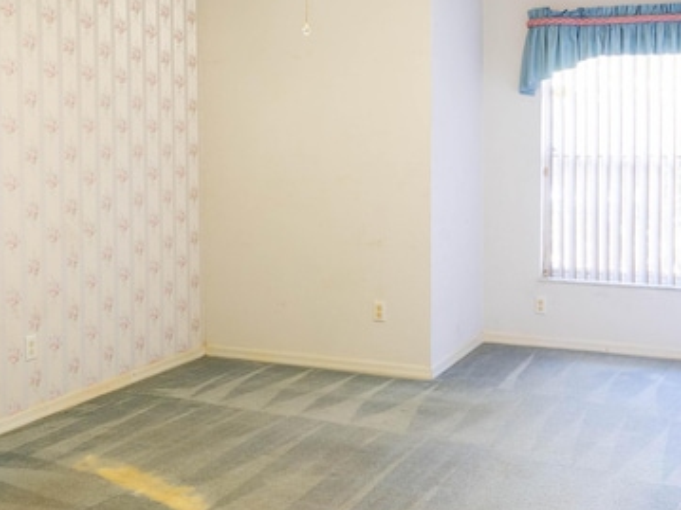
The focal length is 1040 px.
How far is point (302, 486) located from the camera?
162 inches

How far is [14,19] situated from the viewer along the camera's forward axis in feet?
15.9

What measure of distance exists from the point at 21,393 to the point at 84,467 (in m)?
0.83

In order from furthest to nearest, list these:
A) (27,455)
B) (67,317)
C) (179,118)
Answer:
(179,118)
(67,317)
(27,455)

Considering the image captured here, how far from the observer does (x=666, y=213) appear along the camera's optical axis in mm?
6537

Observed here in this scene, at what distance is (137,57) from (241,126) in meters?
0.83

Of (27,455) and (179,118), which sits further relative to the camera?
(179,118)

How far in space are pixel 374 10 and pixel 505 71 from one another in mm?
1260

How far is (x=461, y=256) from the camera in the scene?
658 centimetres

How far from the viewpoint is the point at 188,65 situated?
249 inches

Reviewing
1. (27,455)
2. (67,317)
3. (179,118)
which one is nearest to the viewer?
(27,455)

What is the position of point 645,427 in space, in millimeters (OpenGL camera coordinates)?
(1429, -812, -4977)

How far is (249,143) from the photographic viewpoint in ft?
20.8

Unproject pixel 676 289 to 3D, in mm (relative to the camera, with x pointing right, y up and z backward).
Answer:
(2046, -212, -6526)

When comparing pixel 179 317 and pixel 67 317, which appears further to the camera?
pixel 179 317

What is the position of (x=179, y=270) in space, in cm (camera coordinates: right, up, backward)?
(-98, -9, -630)

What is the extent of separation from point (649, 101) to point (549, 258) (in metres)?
1.15

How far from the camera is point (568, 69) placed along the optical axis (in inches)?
262

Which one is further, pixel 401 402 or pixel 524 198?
pixel 524 198

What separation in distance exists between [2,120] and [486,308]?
351cm

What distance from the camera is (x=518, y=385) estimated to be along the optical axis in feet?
19.0

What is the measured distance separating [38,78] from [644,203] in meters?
3.72

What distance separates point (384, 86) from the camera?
5.97 meters
